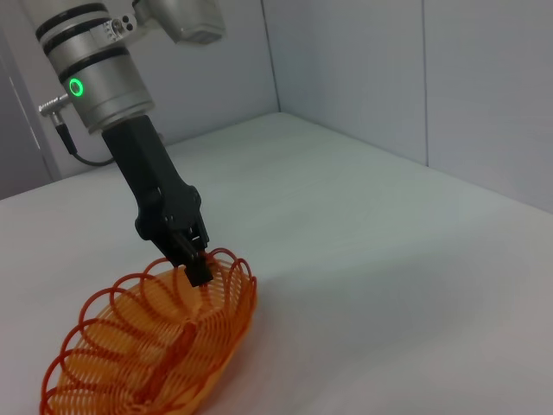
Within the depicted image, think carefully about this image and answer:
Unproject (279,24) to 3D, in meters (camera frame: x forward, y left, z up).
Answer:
(0.854, 0.004, 0.299)

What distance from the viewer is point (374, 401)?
1.132ft

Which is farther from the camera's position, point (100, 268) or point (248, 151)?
point (248, 151)

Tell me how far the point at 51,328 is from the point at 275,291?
0.679 feet

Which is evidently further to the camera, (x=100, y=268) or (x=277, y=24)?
(x=277, y=24)

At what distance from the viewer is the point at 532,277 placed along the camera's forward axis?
432mm

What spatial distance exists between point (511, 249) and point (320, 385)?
22.4 cm

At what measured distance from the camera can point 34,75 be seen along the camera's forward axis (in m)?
0.775

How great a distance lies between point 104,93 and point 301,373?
24.0cm

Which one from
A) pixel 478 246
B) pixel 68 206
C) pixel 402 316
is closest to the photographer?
pixel 402 316

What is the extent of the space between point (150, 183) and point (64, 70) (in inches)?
3.73

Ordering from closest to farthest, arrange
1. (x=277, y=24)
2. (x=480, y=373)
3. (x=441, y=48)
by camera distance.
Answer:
(x=480, y=373)
(x=441, y=48)
(x=277, y=24)

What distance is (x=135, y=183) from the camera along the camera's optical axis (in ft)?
1.254

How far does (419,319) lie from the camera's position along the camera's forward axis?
408 mm

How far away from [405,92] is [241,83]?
375 mm

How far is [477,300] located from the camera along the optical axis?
41.7 centimetres

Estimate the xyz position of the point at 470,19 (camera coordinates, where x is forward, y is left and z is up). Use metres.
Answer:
(0.505, -0.180, 0.181)

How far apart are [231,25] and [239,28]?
16mm

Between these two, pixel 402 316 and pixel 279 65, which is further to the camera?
pixel 279 65

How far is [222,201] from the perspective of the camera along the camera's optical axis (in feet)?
2.179

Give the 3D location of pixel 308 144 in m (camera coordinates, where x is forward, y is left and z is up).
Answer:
(0.795, -0.040, 0.098)

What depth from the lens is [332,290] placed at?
18.07 inches

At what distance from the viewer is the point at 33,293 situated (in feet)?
1.775
